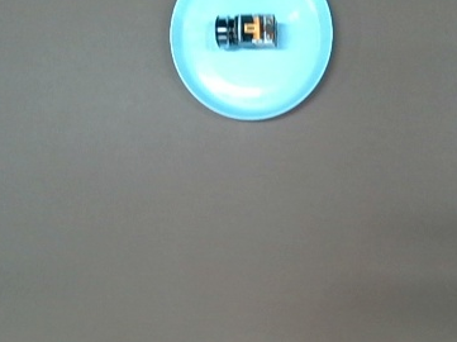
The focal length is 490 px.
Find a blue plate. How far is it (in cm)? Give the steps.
Pixel: (244, 84)
Edge pixels: (170, 34), (332, 34)
Size in the image = 332 − 170 = 162 px
Physical size ≈ 18.5 cm
Depth = focal length × physical size / size in the image = 490 × 18.5 / 162 = 56.0 cm
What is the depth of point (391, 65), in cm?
56.5
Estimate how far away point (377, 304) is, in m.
0.608
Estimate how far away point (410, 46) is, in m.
0.561
